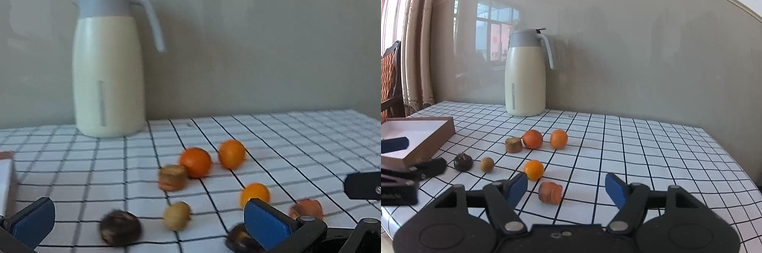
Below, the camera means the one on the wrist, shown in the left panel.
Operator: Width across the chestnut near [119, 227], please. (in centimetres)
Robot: around 3.8 cm
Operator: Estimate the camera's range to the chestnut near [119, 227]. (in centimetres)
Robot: around 24.0 cm
